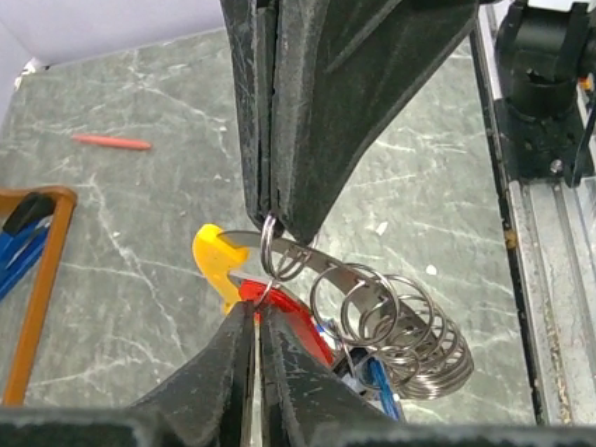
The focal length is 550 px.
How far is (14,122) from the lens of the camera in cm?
85.5

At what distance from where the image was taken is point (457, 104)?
654 mm

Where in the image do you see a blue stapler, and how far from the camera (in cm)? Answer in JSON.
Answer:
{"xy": [11, 258], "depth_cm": 66.9}

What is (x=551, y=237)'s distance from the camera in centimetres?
54.5

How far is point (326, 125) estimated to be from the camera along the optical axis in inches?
4.83

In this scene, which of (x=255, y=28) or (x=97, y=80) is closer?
(x=255, y=28)

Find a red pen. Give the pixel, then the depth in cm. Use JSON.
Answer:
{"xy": [108, 140], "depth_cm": 76.7}

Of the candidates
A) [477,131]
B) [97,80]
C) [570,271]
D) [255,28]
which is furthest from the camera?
[97,80]

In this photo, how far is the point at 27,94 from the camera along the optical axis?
882mm

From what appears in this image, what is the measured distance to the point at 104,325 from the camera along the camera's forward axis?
620 mm

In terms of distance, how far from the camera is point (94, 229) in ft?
2.291

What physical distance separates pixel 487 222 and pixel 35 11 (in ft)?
2.491

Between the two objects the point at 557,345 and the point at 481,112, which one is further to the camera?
the point at 481,112

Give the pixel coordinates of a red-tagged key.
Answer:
[289, 311]

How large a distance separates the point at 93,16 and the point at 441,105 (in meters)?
0.572

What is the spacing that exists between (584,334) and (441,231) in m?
0.161

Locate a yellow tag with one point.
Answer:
[213, 261]

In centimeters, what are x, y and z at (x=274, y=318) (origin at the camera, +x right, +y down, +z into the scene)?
(-0.6, 2.4, 13.5)

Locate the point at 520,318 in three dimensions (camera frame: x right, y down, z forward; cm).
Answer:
(20.8, 9.0, 52.3)

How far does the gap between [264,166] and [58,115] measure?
2.676ft

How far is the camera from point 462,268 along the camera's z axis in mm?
551
